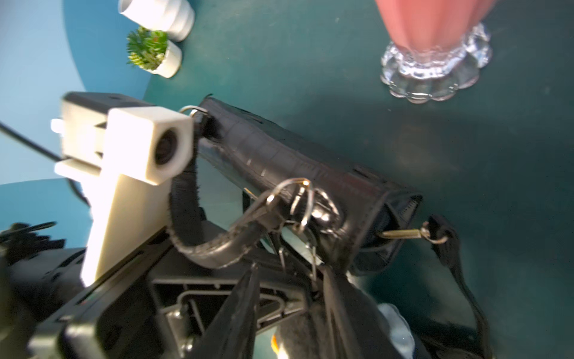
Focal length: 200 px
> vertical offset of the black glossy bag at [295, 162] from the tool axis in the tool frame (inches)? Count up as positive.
1.4
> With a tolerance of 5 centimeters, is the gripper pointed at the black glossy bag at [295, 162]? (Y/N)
Y
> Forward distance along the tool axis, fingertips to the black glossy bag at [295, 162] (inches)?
2.3
